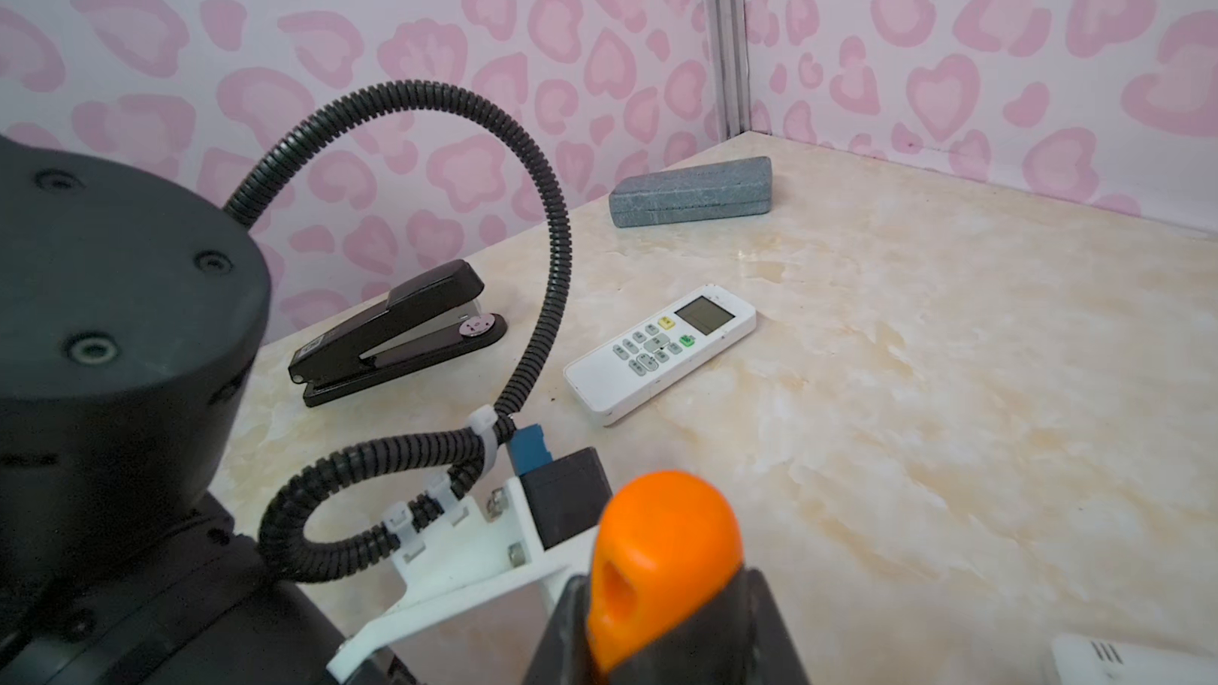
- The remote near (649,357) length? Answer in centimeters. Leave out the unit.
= 12.9
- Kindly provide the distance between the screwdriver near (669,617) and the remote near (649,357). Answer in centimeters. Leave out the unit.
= 26.0
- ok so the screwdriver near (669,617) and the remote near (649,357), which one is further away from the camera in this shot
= remote
